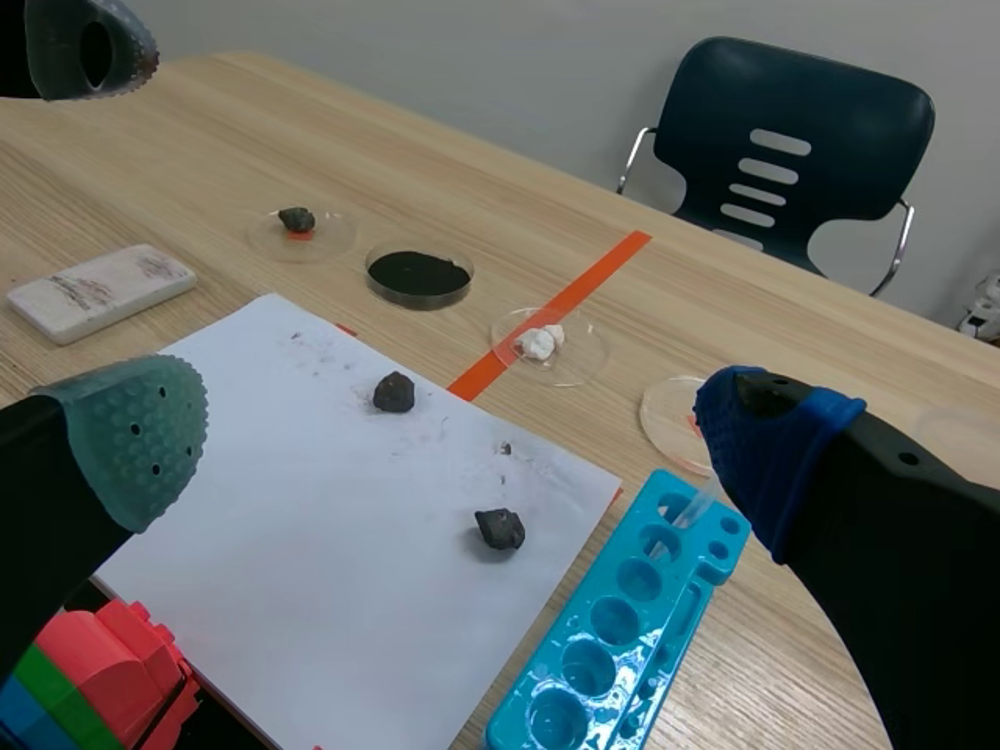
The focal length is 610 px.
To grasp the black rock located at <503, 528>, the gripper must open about 24 millimeters.
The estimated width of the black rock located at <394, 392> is 26 millimeters.
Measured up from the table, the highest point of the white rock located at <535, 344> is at 17 millimeters.
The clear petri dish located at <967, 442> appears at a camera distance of 458 millimeters.
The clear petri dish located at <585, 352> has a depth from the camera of 471 millimeters.
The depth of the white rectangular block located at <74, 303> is 414 millimeters.
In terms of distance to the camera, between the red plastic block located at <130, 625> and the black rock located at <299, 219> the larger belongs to the black rock.
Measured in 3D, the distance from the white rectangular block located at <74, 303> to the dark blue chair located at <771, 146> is 1180 millimeters.
